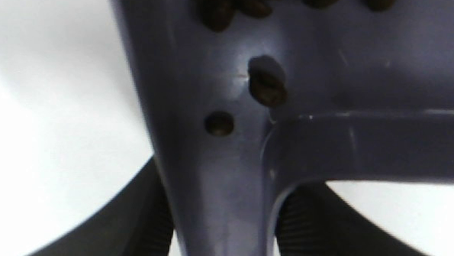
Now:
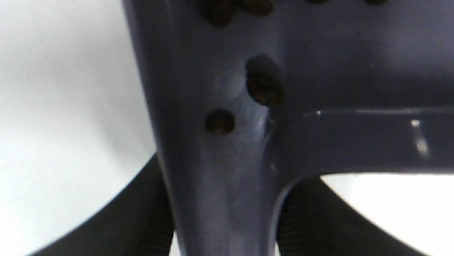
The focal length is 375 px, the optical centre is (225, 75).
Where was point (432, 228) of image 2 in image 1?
[402, 197]
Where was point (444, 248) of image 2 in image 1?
[430, 222]
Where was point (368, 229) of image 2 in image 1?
on the gripper
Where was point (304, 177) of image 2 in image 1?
on the gripper
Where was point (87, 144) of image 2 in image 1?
out of view
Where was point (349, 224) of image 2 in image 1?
on the gripper
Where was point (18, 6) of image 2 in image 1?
out of view
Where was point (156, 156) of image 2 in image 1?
on the gripper
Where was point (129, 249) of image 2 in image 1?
on the gripper
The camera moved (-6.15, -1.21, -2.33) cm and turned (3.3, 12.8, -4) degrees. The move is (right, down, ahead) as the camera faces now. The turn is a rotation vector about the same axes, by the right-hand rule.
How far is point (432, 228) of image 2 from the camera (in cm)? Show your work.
Match in image 1: (402, 197)
Lens distortion: small
Corrected for the turn = (402, 197) rotated by (-3.3, -12.8, 4) degrees = (302, 220)
Parallax in x = 302 - 432 = -130 px
Pixels from centre = 302 - 225 = 77 px
Depth = (focal length × move right - pixels from centre × move ahead) / parallax = (375 × (-6.15) - 77 × (-2.33)) / (-130) = (-2306.25 - (-179.41)) / (-130) = -2126.84 / (-130) = 16.4 cm
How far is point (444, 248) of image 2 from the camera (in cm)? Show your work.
Match in image 1: (430, 222)
Lens distortion: small
Corrected for the turn = (430, 222) rotated by (-3.3, -12.8, 4) degrees = (325, 244)
Parallax in x = 325 - 444 = -119 px
Pixels from centre = 325 - 225 = 100 px
Depth = (focal length × move right - pixels from centre × move ahead) / parallax = (375 × (-6.15) - 100 × (-2.33)) / (-119) = (-2306.25 - (-233)) / (-119) = -2073.25 / (-119) = 17.4 cm
